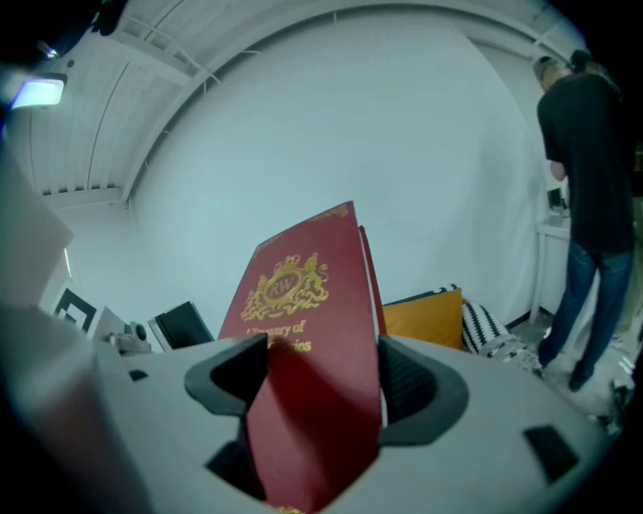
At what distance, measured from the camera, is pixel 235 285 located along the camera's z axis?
39.83 inches

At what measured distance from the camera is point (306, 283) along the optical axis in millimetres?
108

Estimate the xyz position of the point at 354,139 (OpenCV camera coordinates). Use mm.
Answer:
(158, -599, 625)

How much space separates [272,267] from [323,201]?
68.1cm

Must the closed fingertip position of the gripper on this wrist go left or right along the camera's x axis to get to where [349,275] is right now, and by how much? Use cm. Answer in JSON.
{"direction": "right", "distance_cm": 2.5}

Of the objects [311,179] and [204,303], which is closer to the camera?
[311,179]

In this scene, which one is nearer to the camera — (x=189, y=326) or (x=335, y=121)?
(x=335, y=121)

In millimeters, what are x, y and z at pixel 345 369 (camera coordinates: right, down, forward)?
(11, 55, 65)

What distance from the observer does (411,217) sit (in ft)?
2.176

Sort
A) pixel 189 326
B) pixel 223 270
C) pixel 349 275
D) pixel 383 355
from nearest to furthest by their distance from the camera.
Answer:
pixel 383 355, pixel 349 275, pixel 223 270, pixel 189 326

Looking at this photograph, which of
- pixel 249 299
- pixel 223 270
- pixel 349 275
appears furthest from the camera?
pixel 223 270

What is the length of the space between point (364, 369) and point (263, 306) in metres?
0.086

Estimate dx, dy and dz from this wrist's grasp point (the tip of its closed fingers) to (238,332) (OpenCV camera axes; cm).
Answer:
(-6.3, 0.8, 0.5)

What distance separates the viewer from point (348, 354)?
0.070 m

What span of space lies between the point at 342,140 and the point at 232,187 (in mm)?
705

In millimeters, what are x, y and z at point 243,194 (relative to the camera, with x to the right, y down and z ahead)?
(-477, -400, 819)

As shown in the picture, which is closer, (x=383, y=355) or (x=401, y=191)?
(x=383, y=355)

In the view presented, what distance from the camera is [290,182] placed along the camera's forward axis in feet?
2.450

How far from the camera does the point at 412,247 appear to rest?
69.6 centimetres

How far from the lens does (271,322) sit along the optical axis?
10.3cm

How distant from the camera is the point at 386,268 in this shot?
75.3 centimetres

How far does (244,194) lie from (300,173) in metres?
0.375

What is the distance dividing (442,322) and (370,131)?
97.6 centimetres

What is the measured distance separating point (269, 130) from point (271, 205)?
1.492 feet

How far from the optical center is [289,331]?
0.094m

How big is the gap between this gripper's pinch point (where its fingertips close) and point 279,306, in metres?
0.030

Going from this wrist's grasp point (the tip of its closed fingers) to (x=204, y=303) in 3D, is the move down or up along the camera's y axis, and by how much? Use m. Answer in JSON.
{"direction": "down", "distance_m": 0.356}
